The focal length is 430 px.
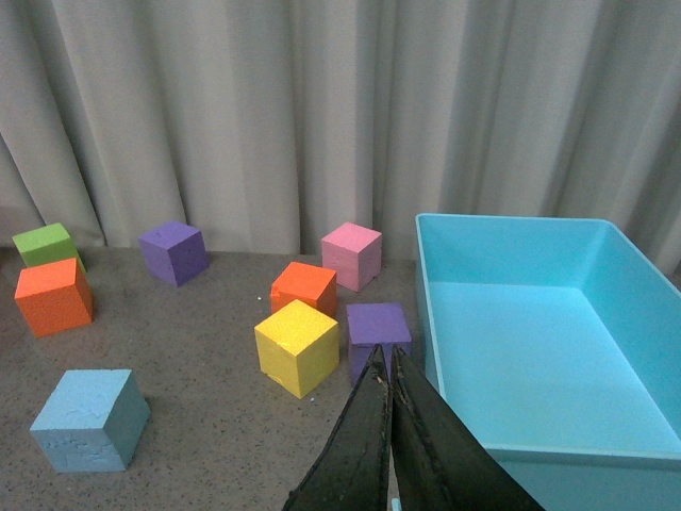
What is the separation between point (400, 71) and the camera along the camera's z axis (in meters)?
0.55

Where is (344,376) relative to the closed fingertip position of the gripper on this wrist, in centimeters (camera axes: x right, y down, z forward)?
(-0.5, 9.9, 34.4)

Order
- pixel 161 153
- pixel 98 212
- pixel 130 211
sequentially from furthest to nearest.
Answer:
pixel 98 212
pixel 130 211
pixel 161 153

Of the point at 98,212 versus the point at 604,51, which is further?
the point at 98,212

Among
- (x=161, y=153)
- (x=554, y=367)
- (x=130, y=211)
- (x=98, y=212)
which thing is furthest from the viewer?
(x=98, y=212)

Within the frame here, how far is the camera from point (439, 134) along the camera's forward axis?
560mm

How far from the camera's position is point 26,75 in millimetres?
528

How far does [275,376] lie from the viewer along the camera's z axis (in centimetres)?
43.4

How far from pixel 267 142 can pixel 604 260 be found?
0.46 meters

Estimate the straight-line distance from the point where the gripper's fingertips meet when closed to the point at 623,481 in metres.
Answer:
0.28

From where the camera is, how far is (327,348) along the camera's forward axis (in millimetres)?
423

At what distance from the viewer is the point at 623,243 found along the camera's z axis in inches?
19.26

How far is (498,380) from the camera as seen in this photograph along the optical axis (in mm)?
438

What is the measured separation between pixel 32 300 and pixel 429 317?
0.44 metres

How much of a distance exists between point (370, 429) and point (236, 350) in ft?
1.41

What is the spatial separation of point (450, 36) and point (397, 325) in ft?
1.13

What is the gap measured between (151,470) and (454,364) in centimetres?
30.9

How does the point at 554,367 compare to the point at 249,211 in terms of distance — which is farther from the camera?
the point at 249,211

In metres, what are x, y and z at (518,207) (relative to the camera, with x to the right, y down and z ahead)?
(0.255, -0.077, 0.606)

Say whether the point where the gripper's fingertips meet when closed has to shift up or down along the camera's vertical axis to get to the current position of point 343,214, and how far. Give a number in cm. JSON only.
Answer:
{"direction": "up", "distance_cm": 8.9}

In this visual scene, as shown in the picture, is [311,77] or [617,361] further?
[311,77]

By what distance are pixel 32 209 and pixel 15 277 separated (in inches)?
4.43

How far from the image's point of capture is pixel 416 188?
0.62 meters

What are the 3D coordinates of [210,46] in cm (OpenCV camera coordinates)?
(-15.9, -26.0, 51.0)

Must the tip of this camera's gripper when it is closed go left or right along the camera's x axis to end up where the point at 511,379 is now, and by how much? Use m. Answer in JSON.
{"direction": "right", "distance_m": 0.170}

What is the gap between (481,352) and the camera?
0.47 metres

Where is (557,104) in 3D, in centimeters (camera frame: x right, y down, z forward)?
(26.6, -19.2, 51.8)
